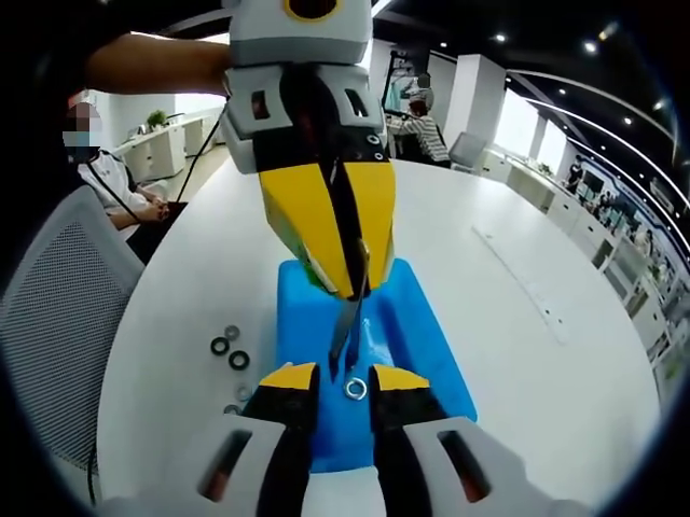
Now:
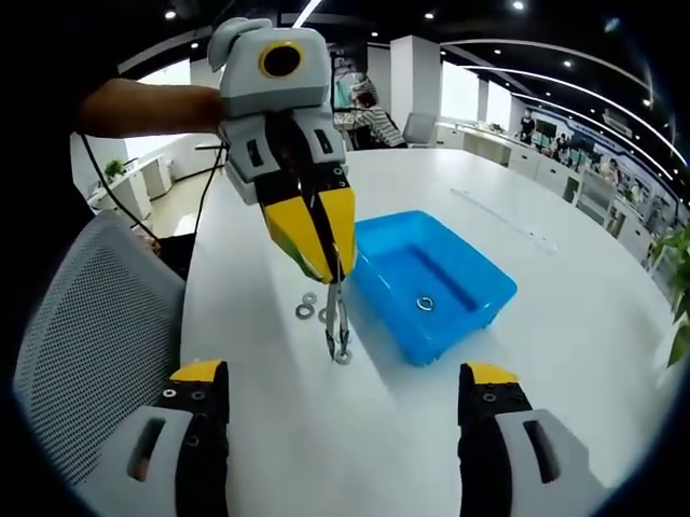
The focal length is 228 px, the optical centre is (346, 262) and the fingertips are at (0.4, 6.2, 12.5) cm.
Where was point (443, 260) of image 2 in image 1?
[409, 333]
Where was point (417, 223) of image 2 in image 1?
[398, 278]
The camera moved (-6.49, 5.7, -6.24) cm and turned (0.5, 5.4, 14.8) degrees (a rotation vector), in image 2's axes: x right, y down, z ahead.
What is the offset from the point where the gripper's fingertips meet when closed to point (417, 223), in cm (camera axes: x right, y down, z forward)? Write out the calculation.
In image 1: (398, 278)
Lens distortion: small
Without the rotation = (398, 278) rotated by (-0.5, -5.4, -14.8) degrees = (379, 269)
Parallax in y = 269 - 223 = 46 px
Pixels from centre = 269 - 262 = 7 px
Depth = (focal length · move down - pixels from centre · move ahead) / parallax = (228 · 5.7 - 7 · (-6.24)) / 46 = (1299.6 - (-43.68)) / 46 = 1343.28 / 46 = 29.2 cm
Right of the camera ≈ 9.5 cm
Down from the camera ≈ -5.3 cm
From the fingertips = (right, down, depth) - fingertips = (9.5, -5.3, 29.2) - (0.4, 6.2, 12.5) = (9.1, -11.5, 16.7) cm
Is that point where the fingertips would close? no
